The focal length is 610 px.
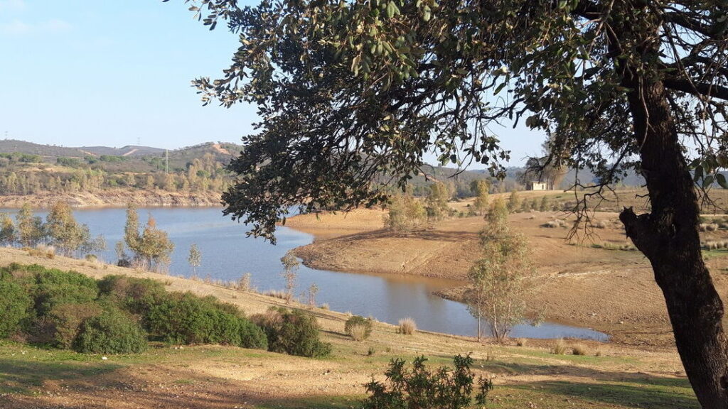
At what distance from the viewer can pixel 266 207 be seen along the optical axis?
572 cm

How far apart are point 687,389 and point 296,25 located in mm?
9407

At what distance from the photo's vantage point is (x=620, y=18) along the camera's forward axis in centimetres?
457

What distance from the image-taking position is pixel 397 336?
762 inches

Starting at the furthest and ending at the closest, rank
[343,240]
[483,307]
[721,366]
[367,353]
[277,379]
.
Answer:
[343,240] → [483,307] → [367,353] → [277,379] → [721,366]

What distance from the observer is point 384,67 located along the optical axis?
433 cm

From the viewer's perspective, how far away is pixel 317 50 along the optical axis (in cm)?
569

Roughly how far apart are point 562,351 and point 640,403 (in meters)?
11.0

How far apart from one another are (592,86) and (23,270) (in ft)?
52.7

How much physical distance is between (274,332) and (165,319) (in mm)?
2590

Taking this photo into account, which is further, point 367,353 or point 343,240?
point 343,240

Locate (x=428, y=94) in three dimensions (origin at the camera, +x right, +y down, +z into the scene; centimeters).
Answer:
(59, -101, 555)

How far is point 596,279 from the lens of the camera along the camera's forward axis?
35625 mm

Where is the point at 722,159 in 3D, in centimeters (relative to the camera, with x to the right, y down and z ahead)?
(208, -26, 351)

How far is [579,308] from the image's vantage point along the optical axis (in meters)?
31.2

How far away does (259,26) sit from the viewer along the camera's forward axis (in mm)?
5977

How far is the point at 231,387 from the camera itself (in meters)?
9.05

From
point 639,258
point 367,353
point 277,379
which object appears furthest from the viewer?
point 639,258

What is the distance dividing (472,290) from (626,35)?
20.4m

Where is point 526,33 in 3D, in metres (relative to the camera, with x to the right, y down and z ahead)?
(1.20, -1.27, 4.49)

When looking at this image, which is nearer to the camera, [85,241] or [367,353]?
[367,353]

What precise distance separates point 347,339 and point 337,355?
298cm
